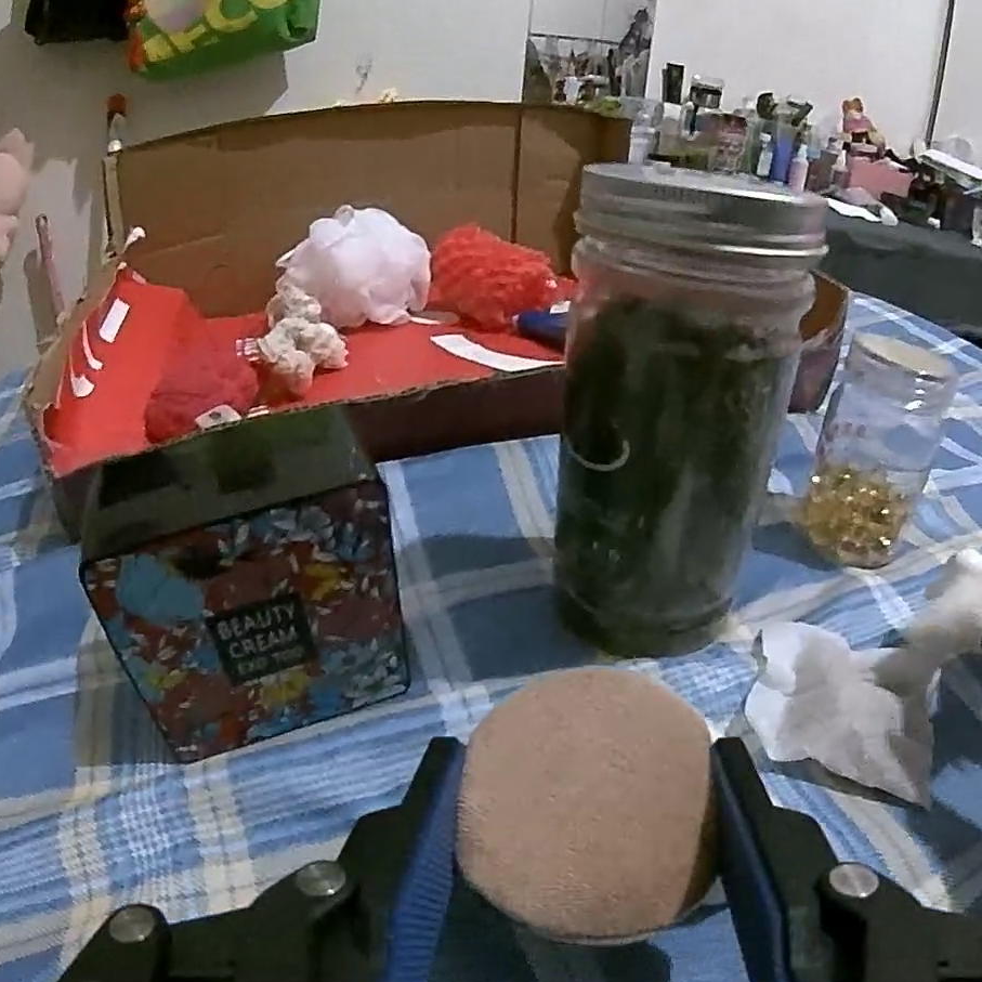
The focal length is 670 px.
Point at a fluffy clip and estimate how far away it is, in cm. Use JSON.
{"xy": [964, 594], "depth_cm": 15.9}
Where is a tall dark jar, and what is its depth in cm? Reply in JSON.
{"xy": [671, 443], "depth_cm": 14.6}
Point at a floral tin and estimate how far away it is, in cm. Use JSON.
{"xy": [249, 594], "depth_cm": 12.7}
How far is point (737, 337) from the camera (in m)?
0.130
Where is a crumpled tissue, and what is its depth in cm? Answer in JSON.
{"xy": [839, 714], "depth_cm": 16.7}
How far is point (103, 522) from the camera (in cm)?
11.1
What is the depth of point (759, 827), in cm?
8.9
